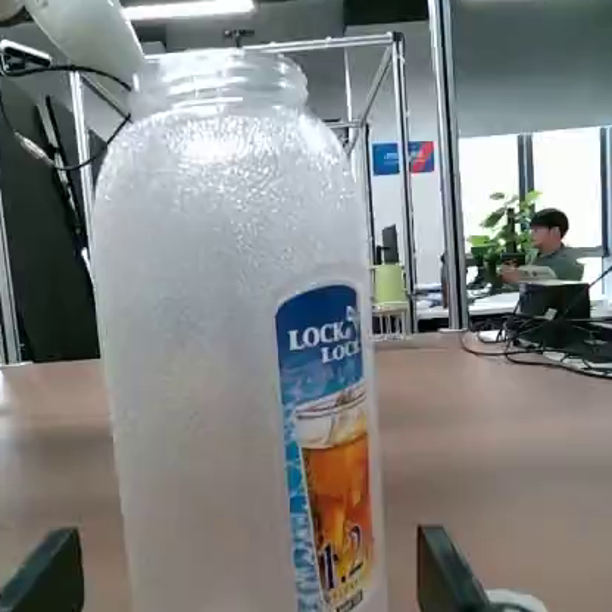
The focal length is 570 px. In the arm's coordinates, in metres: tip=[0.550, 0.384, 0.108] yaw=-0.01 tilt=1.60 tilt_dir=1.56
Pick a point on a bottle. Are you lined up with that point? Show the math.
Bottle: pixel (240, 344)
Going straight down, the gripper lands at: (254, 531)
Offset right in the picture ≈ 0.000 m
Offset up in the picture ≈ 0.001 m
Picture right, in the arm's axes = (cos(yaw), sin(yaw)) = (cos(-0.01), sin(-0.01)) = (1.000, -0.010)
Picture up, in the arm's axes = (-sin(yaw), cos(yaw)) = (0.010, 1.000)
Move = offset right × picture right + offset up × picture up = 0.000 × (1.000, -0.010) + 0.001 × (0.010, 1.000) = (0.000, 0.001) m
Goal = tip + move = (0.550, 0.384) + (0.000, 0.001) = (0.550, 0.385) m
Distance to move = √(0.000² + 0.001²) = 0.001 m
Lined up (within 0.02 m)? 0.001 < 0.02, so yes
